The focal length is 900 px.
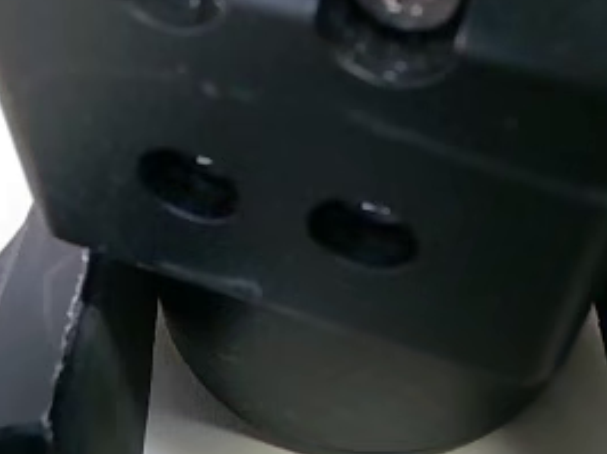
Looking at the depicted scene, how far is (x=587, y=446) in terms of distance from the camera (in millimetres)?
92

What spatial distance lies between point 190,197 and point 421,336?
0.63 inches

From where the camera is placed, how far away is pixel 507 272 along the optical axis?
1.98 inches

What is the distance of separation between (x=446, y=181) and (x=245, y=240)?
0.042 ft

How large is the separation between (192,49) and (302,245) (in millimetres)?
13

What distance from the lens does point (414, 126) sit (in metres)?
0.046

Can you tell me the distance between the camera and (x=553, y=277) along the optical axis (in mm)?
50

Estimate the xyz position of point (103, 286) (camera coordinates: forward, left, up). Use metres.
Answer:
(0.070, 0.015, -0.004)

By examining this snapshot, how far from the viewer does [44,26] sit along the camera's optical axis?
4.7cm

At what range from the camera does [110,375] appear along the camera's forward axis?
71mm

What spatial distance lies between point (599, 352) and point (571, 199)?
55mm

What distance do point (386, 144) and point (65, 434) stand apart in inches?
1.19

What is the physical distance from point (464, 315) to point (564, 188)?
0.011 m

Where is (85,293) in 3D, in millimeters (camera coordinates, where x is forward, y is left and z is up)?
(68, 16, -5)

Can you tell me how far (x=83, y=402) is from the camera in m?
0.065

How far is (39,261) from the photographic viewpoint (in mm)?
71

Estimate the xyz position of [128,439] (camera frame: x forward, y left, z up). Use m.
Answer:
(0.076, 0.014, -0.017)

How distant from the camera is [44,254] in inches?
2.81
